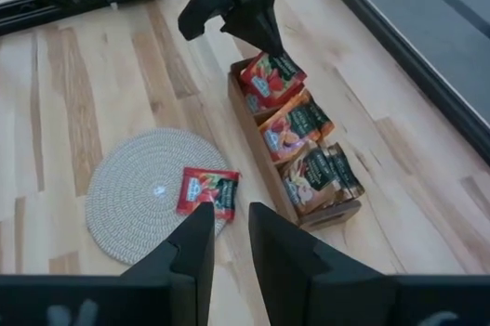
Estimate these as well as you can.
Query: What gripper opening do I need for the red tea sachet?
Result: About 7 cm.
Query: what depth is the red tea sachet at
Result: About 41 cm.
